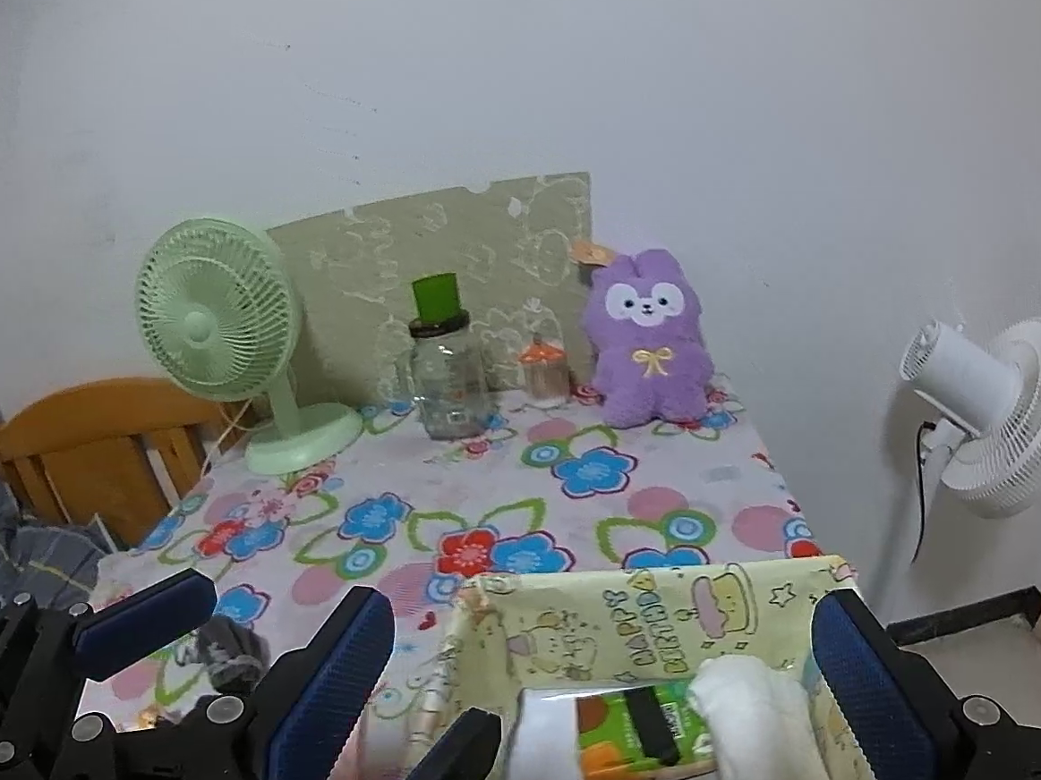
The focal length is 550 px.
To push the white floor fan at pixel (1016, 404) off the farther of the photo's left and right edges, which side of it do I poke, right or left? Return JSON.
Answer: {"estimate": "right"}
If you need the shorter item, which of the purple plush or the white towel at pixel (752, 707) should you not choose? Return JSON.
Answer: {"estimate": "the purple plush"}
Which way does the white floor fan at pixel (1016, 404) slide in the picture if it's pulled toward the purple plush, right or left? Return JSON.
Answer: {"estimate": "left"}
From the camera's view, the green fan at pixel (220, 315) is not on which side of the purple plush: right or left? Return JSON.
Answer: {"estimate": "right"}
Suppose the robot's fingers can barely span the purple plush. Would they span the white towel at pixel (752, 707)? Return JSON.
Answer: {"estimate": "yes"}
